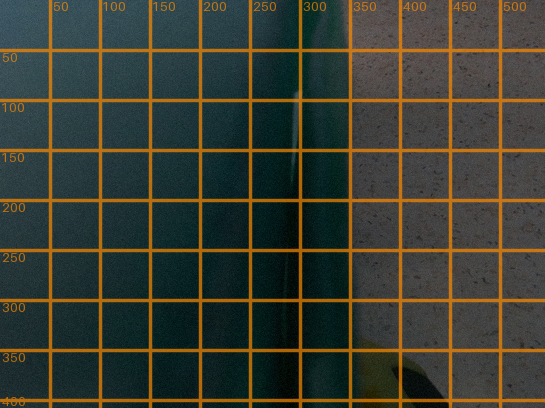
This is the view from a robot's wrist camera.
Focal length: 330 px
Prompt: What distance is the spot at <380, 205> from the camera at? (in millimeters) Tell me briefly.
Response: Around 216 millimetres.

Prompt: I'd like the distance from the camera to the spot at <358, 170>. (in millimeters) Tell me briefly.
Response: The camera is 231 millimetres from the spot at <358, 170>.

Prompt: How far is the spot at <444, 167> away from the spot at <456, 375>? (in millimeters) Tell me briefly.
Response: Estimated: 125 millimetres.

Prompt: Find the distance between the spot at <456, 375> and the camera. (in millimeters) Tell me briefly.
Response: Its depth is about 165 millimetres.

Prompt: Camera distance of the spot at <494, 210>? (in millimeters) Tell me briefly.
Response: 200 millimetres from the camera.

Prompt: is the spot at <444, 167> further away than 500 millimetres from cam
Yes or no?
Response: no

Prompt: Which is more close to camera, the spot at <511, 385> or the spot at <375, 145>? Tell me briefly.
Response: The spot at <511, 385> is in front.

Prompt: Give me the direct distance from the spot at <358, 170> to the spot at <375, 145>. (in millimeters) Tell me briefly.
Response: That's roughly 24 millimetres.

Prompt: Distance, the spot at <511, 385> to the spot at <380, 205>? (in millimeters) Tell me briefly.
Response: Just about 113 millimetres.

